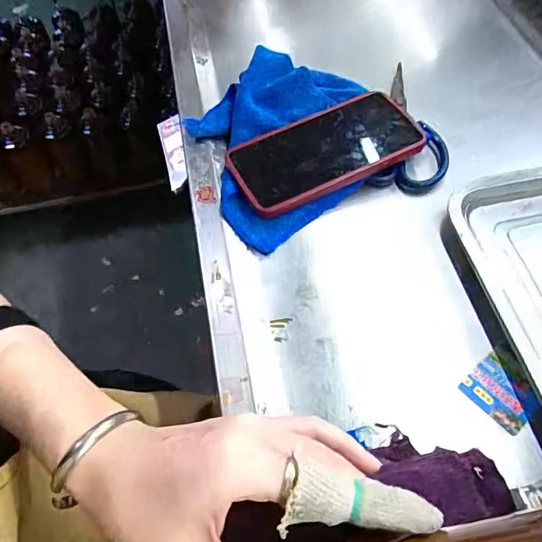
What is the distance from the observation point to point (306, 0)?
3.271 ft

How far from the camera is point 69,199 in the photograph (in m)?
1.190

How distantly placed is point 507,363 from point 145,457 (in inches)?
10.14

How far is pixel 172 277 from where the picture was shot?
1.171m

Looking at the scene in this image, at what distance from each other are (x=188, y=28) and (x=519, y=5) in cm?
56.5

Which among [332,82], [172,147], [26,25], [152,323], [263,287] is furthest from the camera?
[26,25]

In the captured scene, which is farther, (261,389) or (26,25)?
(26,25)

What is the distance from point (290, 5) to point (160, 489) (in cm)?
103.7

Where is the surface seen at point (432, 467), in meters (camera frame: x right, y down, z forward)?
(0.096, 0.117, 0.270)

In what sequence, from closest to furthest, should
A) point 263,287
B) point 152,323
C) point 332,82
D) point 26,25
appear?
1. point 263,287
2. point 332,82
3. point 152,323
4. point 26,25

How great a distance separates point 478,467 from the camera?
27.7 centimetres

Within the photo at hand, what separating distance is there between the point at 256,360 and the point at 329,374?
0.053 meters

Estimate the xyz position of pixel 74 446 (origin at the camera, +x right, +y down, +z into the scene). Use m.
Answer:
(-0.100, 0.089, 0.231)

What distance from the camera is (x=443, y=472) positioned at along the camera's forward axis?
0.268 metres

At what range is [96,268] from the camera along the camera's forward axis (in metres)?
1.181

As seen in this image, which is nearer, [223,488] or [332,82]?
[223,488]

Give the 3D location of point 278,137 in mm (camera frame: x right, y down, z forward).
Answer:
(7, -117, 402)

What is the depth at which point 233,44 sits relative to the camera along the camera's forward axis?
1011 mm

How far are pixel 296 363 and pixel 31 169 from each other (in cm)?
107.5

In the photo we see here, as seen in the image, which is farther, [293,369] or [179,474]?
[293,369]

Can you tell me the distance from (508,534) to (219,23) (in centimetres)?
88.6

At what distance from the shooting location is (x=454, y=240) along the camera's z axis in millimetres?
372

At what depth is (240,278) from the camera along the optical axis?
357 millimetres
